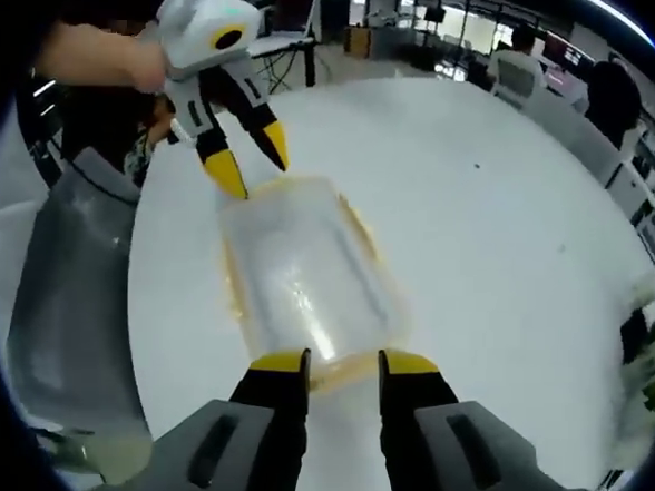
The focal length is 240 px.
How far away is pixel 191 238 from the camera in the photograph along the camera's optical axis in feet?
0.909

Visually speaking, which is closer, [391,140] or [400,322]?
[400,322]

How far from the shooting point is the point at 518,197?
0.291 meters

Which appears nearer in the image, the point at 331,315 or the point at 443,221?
the point at 331,315

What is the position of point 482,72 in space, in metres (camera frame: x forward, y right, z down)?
(2.517, 2.565, -2.955)

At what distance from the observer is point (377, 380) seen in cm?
17.6

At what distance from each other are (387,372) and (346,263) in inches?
6.32

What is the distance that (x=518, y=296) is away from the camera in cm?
20.3

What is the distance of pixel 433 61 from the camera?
3218 millimetres

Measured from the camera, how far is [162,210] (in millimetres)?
315

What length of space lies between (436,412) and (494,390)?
182 mm

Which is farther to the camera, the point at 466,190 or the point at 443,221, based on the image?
the point at 466,190

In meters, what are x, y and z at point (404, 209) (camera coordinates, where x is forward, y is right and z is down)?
(0.281, 0.096, -0.045)

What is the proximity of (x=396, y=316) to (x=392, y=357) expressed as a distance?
115mm

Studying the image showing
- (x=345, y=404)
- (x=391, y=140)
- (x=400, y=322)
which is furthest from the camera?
(x=391, y=140)

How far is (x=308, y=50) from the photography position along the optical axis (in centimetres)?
61.1

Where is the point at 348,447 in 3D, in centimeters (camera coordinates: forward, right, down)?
(14.3, 1.4, 16.8)

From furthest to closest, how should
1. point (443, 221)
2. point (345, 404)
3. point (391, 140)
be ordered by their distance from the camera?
point (391, 140) > point (443, 221) > point (345, 404)

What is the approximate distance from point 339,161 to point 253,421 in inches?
13.52

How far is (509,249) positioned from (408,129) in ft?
0.962

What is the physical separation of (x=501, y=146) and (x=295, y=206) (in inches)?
18.24

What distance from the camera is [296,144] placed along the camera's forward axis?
1.243 ft

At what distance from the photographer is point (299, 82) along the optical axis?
2.174m
